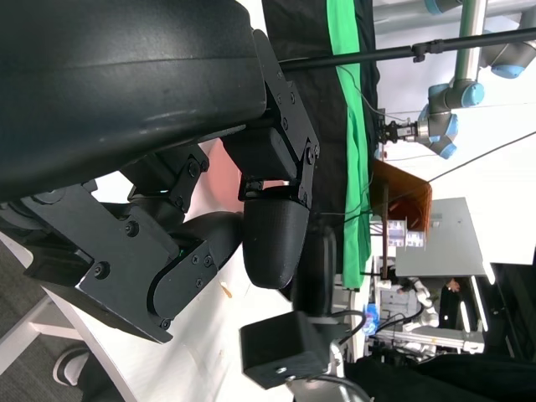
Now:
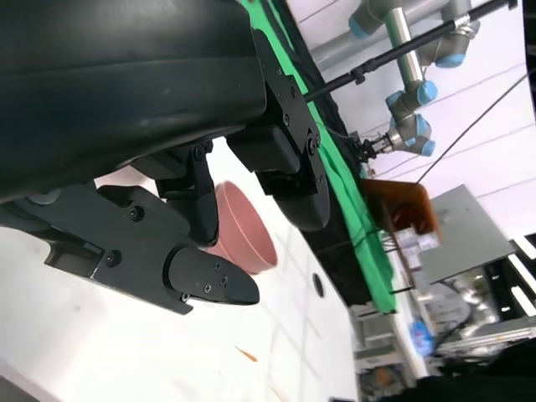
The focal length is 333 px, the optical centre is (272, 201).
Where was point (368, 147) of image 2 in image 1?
[392, 130]
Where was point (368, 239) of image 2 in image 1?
[360, 217]
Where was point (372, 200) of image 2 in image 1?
[375, 182]
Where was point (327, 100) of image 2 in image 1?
[372, 67]
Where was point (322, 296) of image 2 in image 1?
hidden
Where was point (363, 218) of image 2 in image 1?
[363, 196]
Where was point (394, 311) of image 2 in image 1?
[357, 289]
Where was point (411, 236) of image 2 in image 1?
[401, 229]
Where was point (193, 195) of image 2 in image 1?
moved
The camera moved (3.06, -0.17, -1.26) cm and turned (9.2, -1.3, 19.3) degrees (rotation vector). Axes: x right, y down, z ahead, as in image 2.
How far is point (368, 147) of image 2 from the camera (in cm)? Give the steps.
In image 1: (392, 130)
Lens distortion: small
With the camera's turn undone = (392, 130) rotated by (-9.2, 1.3, -19.3) degrees = (376, 147)
Shift in x = 376 − 368 = 8 px, too small to triangulate
Depth by eye ≈ 137.6 cm
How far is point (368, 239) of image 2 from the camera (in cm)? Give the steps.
In image 1: (360, 217)
Lens distortion: small
With the camera's turn undone = (360, 217) rotated by (-9.2, 1.3, -19.3) degrees = (379, 238)
Shift in x = 379 − 368 = 11 px
Pixels from centre = 379 − 272 = 107 px
Depth = (focal length × move right − pixels from centre × move ahead) / shift = (333 × 3.06 − 107 × (-1.26)) / 11 = (1018.98 − (-134.82)) / 11 = 1153.8 / 11 = 104.9 cm
